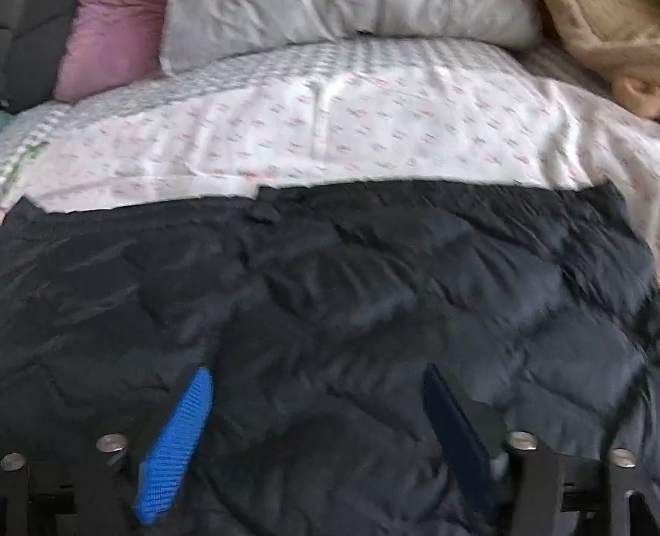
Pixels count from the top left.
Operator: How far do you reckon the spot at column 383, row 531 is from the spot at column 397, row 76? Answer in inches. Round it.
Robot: 19 in.
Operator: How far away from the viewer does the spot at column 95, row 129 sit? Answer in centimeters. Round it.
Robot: 45 cm.
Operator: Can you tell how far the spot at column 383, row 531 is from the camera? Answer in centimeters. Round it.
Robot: 17 cm.
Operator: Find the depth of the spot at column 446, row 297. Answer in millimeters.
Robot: 256 mm.
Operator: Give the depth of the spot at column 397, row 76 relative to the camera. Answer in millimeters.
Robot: 437 mm.
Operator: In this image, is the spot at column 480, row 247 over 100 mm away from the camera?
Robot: Yes.
